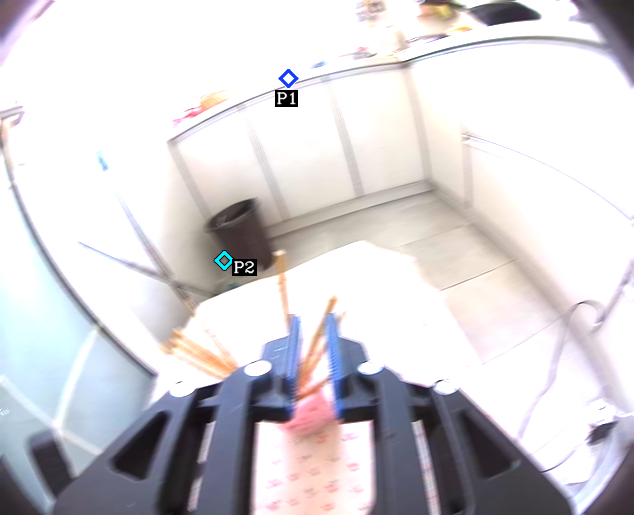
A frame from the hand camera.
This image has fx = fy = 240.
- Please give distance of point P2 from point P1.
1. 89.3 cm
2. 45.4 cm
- 1.
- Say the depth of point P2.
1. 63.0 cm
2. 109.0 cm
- 2.
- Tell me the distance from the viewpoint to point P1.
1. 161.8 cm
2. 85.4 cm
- 2.
